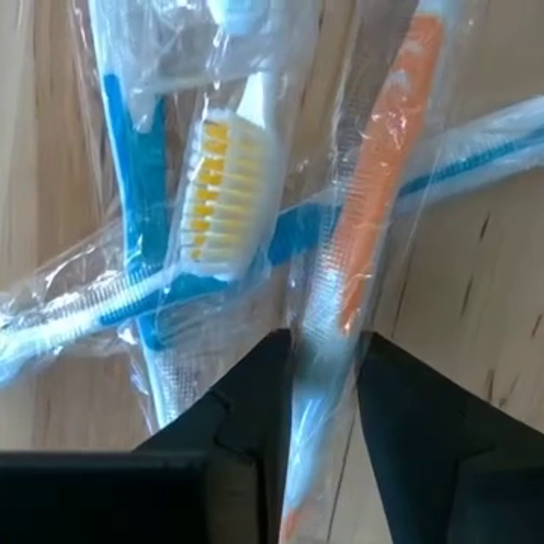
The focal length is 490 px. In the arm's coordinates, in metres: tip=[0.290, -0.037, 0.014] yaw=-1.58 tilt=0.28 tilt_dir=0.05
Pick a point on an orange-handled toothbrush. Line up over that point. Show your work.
Orange-handled toothbrush: at (363, 227)
Going straight down, the gripper lands at: (323, 361)
Error right in the image: about 0.009 m
Error up in the image: about 0.029 m
Image right, in the arm's axes = (cos(yaw), sin(yaw)) = (cos(-1.58), sin(-1.58)) = (-0.009, -1.000)
Image up, in the arm's axes = (-sin(yaw), cos(yaw)) = (1.000, -0.009)
Move = error right * image right + error up * image up = 0.009 * (-0.009, -1.000) + 0.029 * (1.000, -0.009) = (0.029, -0.009) m
New position = tip + move = (0.290, -0.037) + (0.029, -0.009) = (0.319, -0.046) m
Distance to move = sqrt(0.029^2 + (-0.009)^2) = 0.030 m
Lined up before moving (within 0.02 m)? 0.030 >= 0.02, so no
